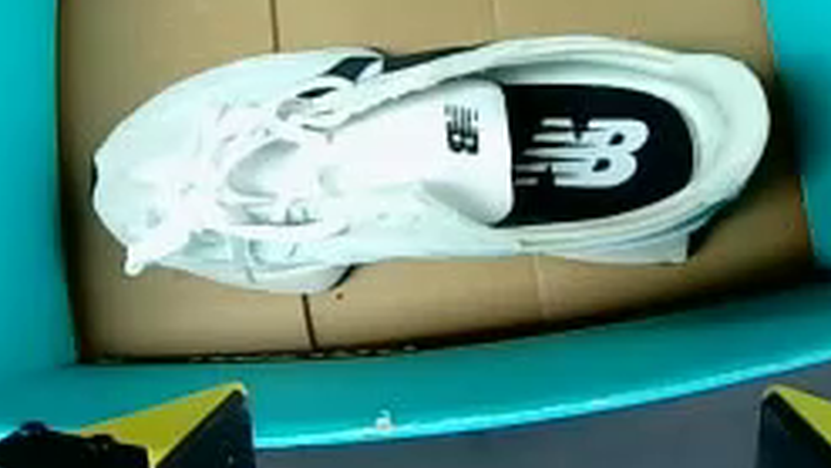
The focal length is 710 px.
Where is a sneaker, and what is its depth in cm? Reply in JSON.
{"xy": [274, 170], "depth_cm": 25.5}
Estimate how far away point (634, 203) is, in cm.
28.9
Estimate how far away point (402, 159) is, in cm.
25.0
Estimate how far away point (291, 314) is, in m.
0.327
